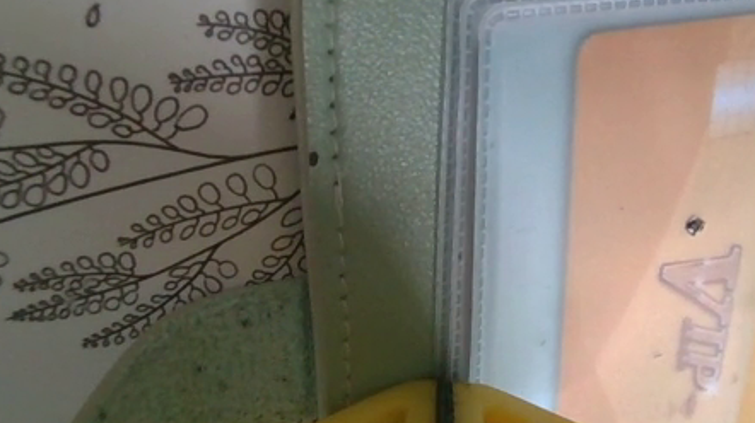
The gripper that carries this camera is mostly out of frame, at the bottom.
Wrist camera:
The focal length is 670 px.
the beige credit card camera depth (centimetres): 9.4
TCP lateral offset to the beige credit card (centimetres; use signs: + is right): 4.0
